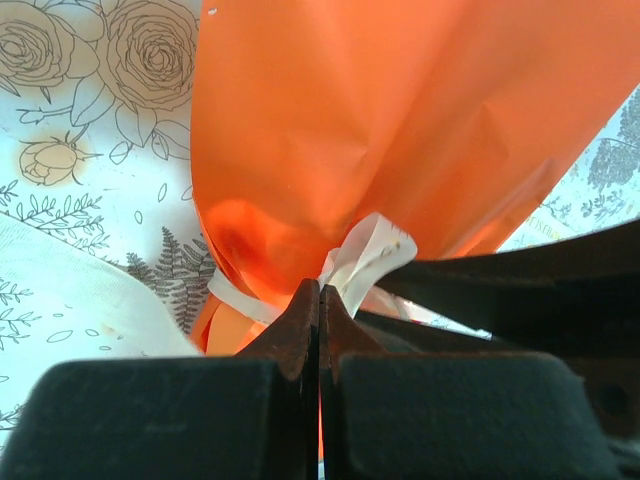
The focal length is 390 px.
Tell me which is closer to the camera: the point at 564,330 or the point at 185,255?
the point at 564,330

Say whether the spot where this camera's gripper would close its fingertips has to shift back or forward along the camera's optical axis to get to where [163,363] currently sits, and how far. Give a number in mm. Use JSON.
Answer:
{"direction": "back", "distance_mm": 115}

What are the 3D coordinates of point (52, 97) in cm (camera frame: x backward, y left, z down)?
(-14.1, 9.6, -5.2)

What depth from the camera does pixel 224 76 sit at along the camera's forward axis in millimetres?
149

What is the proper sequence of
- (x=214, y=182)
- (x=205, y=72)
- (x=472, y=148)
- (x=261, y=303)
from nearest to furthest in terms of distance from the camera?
(x=205, y=72), (x=214, y=182), (x=261, y=303), (x=472, y=148)

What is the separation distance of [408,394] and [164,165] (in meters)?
0.164

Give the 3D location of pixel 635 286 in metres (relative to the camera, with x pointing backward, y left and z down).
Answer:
(-0.120, -0.098, 0.014)

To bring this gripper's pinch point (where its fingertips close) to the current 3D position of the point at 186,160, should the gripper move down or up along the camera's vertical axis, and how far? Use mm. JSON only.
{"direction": "up", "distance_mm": 55}

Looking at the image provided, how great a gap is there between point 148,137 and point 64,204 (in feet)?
0.142

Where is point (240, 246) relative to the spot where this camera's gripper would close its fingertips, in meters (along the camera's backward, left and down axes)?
(-0.035, 0.037, -0.016)

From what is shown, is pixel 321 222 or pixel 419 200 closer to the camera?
pixel 321 222

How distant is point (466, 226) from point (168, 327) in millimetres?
175

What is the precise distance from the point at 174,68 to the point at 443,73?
127 mm

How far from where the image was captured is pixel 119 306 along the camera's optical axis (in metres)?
0.189

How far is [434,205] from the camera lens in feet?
0.732

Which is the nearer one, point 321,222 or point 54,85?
point 54,85

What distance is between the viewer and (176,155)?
172mm

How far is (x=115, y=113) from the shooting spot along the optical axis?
6.01 inches

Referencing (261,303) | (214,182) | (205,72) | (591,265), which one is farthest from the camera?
(261,303)

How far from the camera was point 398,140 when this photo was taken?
0.203 m

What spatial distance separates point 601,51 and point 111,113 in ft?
0.824

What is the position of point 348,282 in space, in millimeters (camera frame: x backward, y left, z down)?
(-167, -14, 18)

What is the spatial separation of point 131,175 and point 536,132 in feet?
0.701

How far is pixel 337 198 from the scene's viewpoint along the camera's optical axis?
0.180 m

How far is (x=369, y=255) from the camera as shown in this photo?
6.71 inches

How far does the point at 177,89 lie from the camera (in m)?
0.160

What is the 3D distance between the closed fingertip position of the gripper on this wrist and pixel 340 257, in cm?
2.8
